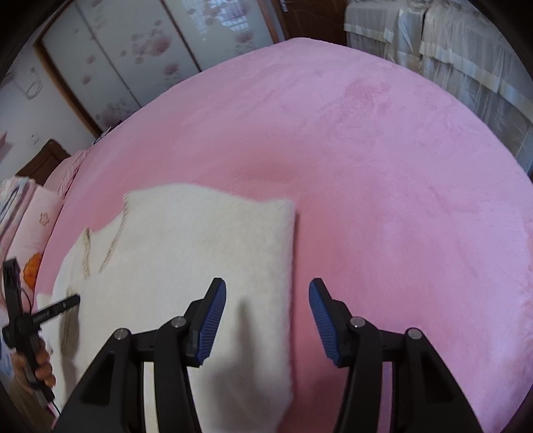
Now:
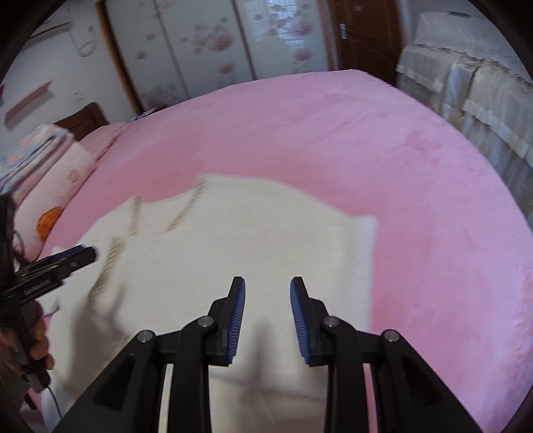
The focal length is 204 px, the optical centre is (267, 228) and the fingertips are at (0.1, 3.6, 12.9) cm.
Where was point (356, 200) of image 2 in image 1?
[270, 178]
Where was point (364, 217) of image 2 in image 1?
[273, 198]
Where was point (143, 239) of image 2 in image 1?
[92, 273]
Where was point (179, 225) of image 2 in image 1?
[112, 252]
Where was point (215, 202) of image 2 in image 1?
[136, 220]
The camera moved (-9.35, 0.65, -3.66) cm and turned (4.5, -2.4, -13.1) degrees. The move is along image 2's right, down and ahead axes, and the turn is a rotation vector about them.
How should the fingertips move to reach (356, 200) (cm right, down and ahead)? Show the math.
Match in image 1: (270, 178)
Lens distortion: too large to triangulate
Depth by eye ≈ 25.2 cm
Right of the camera ≈ 11.9 cm
Down from the camera ≈ -3.8 cm
From the fingertips = (right, down, depth) - fingertips = (11.9, -3.8, 25.2) - (0.1, 3.6, 12.9) = (11.8, -7.4, 12.3) cm
Between the fingers? no
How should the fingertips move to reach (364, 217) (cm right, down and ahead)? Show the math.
Match in image 1: (273, 198)
Lens distortion: too large to triangulate
Depth by eye ≈ 23.1 cm
Right of the camera ≈ 12.0 cm
Down from the camera ≈ -1.4 cm
From the fingertips = (right, down, depth) - fingertips = (12.0, -1.4, 23.1) - (0.1, 3.6, 12.9) = (11.9, -5.0, 10.2) cm
Between the fingers? no
